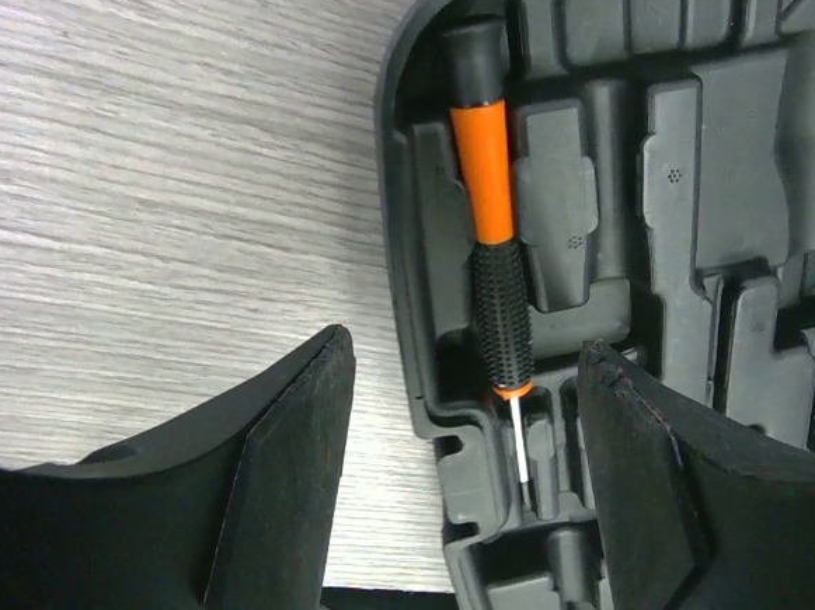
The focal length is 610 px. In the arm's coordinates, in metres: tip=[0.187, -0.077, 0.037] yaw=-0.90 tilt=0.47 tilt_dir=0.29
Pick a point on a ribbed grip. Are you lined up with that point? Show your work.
Ribbed grip: pixel (500, 283)
Going straight down, the gripper lands at: (461, 340)
Gap right in the picture ≈ 0.009 m
Gap up in the picture ≈ 0.017 m
Picture right, in the arm's axes = (cos(yaw), sin(yaw)) = (cos(-0.90), sin(-0.90)) = (0.622, -0.783)
Picture up, in the arm's axes = (-sin(yaw), cos(yaw)) = (0.783, 0.622)
Move = gap right × picture right + gap up × picture up = 0.009 × (0.622, -0.783) + 0.017 × (0.783, 0.622) = (0.019, 0.004) m
Goal = tip + move = (0.187, -0.077) + (0.019, 0.004) = (0.206, -0.073) m
Distance to move = √(0.019² + 0.004²) = 0.019 m
Lined up (within 0.02 m)? 0.019 < 0.02, so yes
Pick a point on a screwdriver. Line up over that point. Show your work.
Screwdriver: pixel (474, 38)
Going straight down, the gripper lands at: (461, 340)
Gap right in the picture ≈ 0.003 m
Gap up in the picture ≈ 0.072 m
Picture right, in the arm's axes = (cos(yaw), sin(yaw)) = (cos(-0.90), sin(-0.90)) = (0.622, -0.783)
Picture up, in the arm's axes = (-sin(yaw), cos(yaw)) = (0.783, 0.622)
Move = gap right × picture right + gap up × picture up = 0.003 × (0.622, -0.783) + 0.072 × (0.783, 0.622) = (0.058, 0.042) m
Goal = tip + move = (0.187, -0.077) + (0.058, 0.042) = (0.245, -0.035) m
Distance to move = √(0.058² + 0.042²) = 0.072 m
Lined up before moving (within 0.02 m)? 0.072 ≥ 0.02, so no
